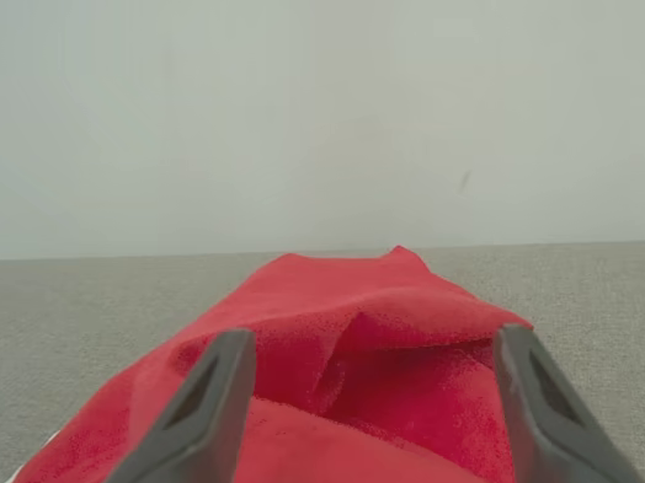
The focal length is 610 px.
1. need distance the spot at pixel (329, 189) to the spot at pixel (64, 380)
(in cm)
~34.3 centimeters
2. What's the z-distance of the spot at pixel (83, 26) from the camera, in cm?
~63.9 centimeters
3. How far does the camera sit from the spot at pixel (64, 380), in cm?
~33.0 centimeters
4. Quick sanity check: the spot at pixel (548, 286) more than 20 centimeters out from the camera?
yes
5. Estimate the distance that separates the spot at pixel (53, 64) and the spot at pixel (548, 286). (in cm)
~55.6 centimeters
